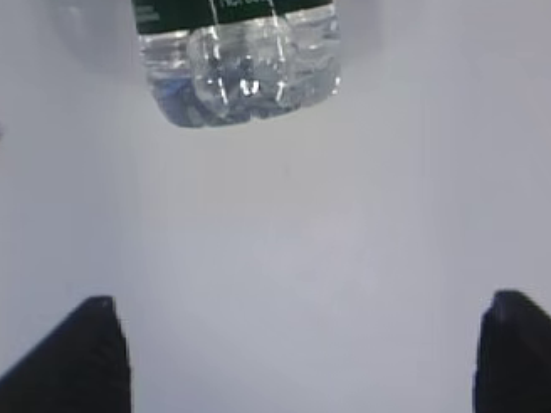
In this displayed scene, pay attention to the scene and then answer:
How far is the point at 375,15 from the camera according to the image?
0.28 metres

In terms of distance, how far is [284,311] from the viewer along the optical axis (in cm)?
31.1

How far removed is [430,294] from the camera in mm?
311

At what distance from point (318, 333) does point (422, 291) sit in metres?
0.04

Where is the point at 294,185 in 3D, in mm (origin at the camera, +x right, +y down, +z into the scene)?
(7, -8, 298)

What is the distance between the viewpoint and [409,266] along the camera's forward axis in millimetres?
308

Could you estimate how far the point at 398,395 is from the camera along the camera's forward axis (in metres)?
0.32

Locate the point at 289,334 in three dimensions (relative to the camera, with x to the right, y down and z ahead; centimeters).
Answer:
(0.5, 4.8, 31.4)

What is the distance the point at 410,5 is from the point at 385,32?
1.3cm

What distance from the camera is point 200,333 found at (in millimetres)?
312

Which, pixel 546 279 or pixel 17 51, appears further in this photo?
pixel 546 279

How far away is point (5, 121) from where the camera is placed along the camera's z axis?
0.943ft

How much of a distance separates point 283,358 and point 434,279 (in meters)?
0.06

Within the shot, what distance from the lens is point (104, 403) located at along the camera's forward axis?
0.11m

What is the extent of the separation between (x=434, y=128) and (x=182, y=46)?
4.19 inches

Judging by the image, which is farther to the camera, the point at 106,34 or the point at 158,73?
the point at 106,34

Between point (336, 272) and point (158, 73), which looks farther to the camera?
point (336, 272)

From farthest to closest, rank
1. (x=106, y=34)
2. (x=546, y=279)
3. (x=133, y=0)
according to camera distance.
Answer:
(x=546, y=279)
(x=106, y=34)
(x=133, y=0)

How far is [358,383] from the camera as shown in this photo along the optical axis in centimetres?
32.0

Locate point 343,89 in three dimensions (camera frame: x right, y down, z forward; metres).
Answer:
(0.024, -0.041, 0.288)

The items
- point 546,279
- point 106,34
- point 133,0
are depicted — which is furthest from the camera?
point 546,279

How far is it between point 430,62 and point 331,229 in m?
0.07
